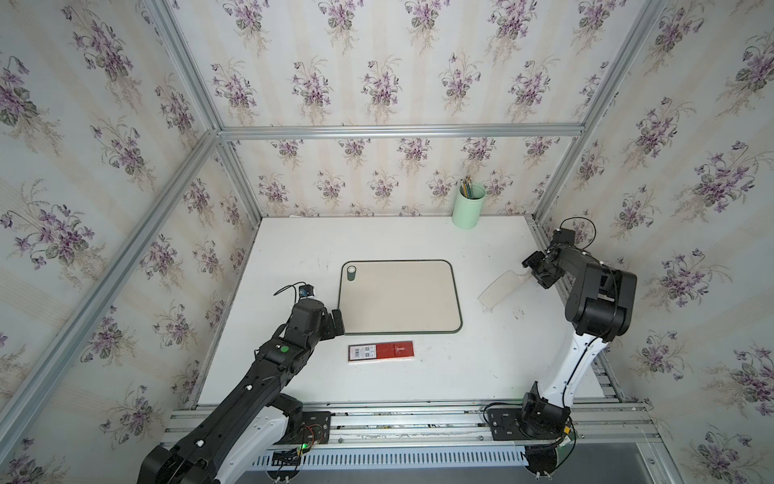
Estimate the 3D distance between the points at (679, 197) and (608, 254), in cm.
25.3
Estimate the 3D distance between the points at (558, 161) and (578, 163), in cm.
6.3
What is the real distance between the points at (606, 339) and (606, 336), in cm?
0.7
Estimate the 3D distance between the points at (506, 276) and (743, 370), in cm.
56.0
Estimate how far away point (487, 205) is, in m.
1.244
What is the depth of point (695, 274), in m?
0.678
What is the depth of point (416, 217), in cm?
125.7
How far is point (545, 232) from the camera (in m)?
1.245
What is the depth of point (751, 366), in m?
0.577
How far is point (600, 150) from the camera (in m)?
0.942
